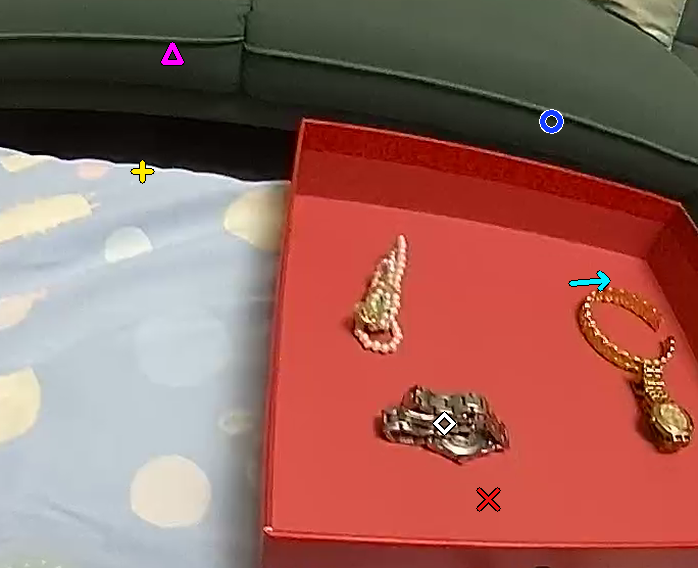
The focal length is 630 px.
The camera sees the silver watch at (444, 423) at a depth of 9.5 in.
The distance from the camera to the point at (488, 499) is 9.1 in.
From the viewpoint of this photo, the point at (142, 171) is 14.5 in away.
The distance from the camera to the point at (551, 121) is 32.5 in.
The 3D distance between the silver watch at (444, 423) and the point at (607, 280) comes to 7.2 in.
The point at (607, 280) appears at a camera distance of 14.4 in.
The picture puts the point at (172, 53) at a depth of 31.9 in.
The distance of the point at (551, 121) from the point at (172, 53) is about 20.4 in.
